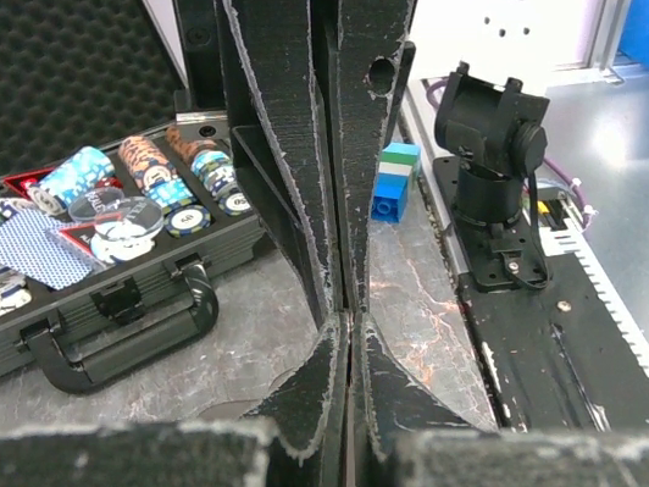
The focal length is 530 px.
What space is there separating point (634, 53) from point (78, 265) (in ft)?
2.47

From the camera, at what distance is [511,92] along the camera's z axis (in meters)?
0.39

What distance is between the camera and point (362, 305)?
0.496 feet

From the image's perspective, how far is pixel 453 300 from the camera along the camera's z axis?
1.484 feet

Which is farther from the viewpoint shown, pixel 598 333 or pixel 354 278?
pixel 598 333

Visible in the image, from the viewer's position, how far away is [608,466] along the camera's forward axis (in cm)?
3.1

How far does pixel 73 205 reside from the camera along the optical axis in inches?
19.61

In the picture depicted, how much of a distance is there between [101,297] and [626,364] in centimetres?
40.9

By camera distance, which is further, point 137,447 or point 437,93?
point 437,93

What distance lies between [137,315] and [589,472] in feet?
1.47

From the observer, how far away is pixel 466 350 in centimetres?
41.2

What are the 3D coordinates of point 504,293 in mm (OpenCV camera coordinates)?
(156, 43, 447)

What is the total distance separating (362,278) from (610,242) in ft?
1.38

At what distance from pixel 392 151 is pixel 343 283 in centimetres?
43.5

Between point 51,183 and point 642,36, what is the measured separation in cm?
74.9

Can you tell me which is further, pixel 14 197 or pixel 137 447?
pixel 14 197

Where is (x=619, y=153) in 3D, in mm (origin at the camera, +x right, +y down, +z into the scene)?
(334, -103, 579)

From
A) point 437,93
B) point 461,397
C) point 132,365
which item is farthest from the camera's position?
point 437,93

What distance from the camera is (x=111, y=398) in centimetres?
41.4

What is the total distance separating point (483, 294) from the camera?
449mm

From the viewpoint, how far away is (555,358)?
396 millimetres

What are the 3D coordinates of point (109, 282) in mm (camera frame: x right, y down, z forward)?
(-168, 31, 423)

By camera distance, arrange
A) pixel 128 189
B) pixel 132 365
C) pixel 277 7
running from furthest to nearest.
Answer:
pixel 128 189 > pixel 132 365 > pixel 277 7
